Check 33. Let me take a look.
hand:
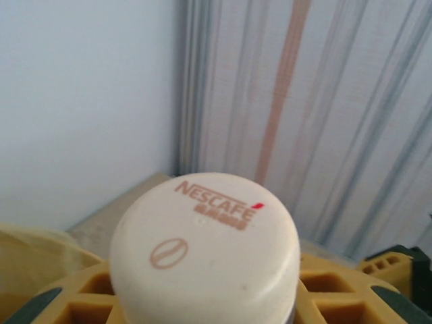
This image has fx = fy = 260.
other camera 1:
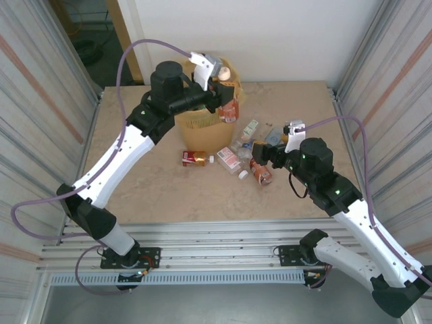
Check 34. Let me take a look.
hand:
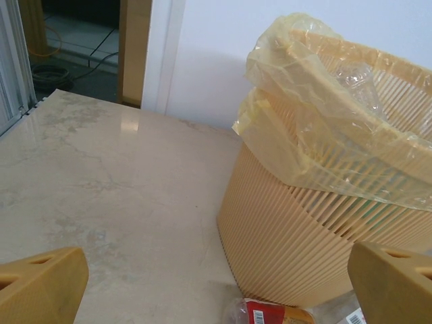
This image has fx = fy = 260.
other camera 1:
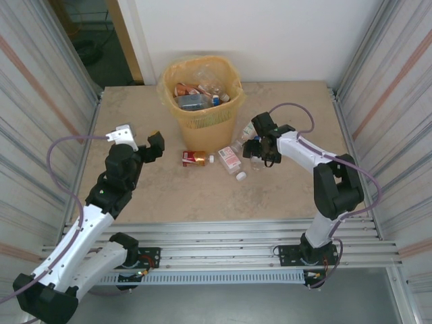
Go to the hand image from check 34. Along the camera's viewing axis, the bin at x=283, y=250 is 10.8 in out.
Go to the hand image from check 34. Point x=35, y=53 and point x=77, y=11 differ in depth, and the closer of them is point x=35, y=53.
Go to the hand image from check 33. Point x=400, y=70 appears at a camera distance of 19.8 in.
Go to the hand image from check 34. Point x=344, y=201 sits 8.0 in from the camera.
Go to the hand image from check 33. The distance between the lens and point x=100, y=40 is 21.4 in.
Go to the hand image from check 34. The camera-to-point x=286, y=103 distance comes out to 8.4 in.
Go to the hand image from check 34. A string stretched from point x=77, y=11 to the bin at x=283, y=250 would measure 124.0 in.
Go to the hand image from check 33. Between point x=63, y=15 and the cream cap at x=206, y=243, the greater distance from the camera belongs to point x=63, y=15.
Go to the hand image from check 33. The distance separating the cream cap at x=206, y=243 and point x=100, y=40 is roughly 23.8 in.
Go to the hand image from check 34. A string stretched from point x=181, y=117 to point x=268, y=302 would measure 18.9 in.
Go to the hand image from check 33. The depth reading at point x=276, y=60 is 24.3 in.
